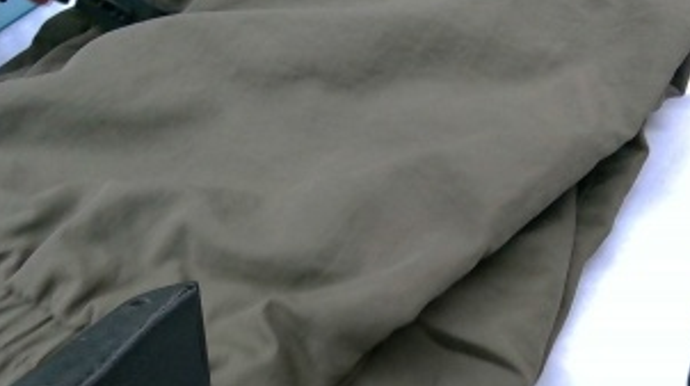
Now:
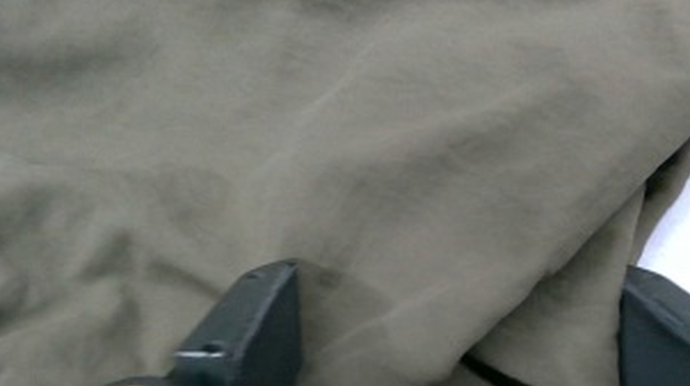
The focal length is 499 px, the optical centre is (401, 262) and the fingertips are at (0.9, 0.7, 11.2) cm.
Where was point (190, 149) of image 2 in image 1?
[236, 180]
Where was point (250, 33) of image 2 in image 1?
[288, 103]
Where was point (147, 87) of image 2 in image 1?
[209, 139]
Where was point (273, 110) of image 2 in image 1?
[298, 156]
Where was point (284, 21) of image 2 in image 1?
[313, 96]
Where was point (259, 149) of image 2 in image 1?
[289, 182]
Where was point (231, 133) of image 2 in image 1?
[267, 170]
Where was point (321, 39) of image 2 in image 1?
[338, 108]
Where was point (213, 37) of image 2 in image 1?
[261, 106]
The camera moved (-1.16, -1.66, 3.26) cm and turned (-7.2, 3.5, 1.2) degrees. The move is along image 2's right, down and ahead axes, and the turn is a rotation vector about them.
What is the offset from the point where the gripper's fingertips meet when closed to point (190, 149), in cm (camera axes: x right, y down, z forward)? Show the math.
In image 1: (236, 180)
Lens distortion: small
Corrected for the turn = (236, 180) rotated by (7.2, -3.5, -1.2) degrees = (194, 115)
Disparity in y = 115 − 149 = -34 px
Pixels from centre = 115 − 262 = -147 px
Depth = (focal length × move down − pixels from centre × move ahead) ÷ disparity = (499 × (-1.66) − (-147) × 3.26) ÷ (-34) = (-828.34 − (-479.22)) ÷ (-34) = -349.12 ÷ (-34) = 10.3 cm
Right of the camera = (x − centre x) × depth ÷ focal length = (190 − 401) × 10.3 ÷ 499 = -4.4 cm
Down from the camera = (y − centre y) × depth ÷ focal length = (149 − 262) × 10.3 ÷ 499 = -2.3 cm
Offset = (right, down, depth) − fingertips = (-4.4, -2.3, 10.3) − (0.9, 0.7, 11.2) = (-5.3, -3.0, -0.9) cm
Would closing now pinch that exact spot? no
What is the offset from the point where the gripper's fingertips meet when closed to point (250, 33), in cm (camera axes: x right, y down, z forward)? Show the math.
In image 1: (288, 103)
Lens distortion: small
Corrected for the turn = (288, 103) rotated by (7.2, -3.5, -1.2) degrees = (245, 30)
Disparity in x = 245 − 250 = -5 px, too small to triangulate
Depth by eye ≈ 12.4 cm
Right of the camera = (x − centre x) × depth ÷ focal length = (250 − 401) × 12.4 ÷ 499 = -3.8 cm
Down from the camera = (y − centre y) × depth ÷ focal length = (33 − 262) × 12.4 ÷ 499 = -5.7 cm
Offset = (right, down, depth) − fingertips = (-3.8, -5.7, 12.4) − (0.9, 0.7, 11.2) = (-4.7, -6.4, 1.2) cm
Would closing now pinch that exact spot? no
